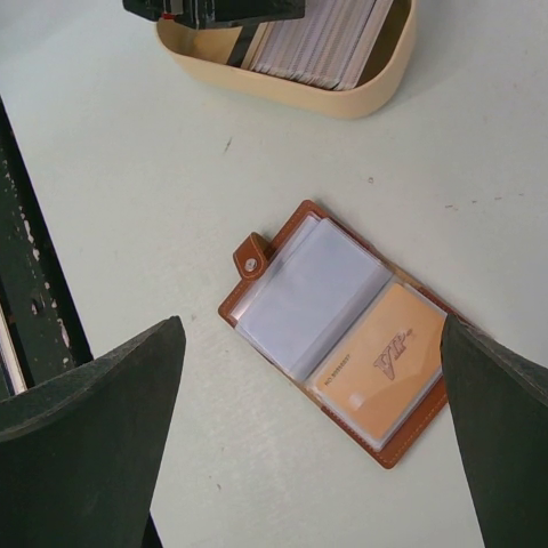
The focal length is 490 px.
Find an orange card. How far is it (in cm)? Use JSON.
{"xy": [377, 376], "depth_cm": 31.1}
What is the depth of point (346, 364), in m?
0.317
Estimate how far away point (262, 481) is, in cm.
32.7
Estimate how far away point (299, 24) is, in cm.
32.6
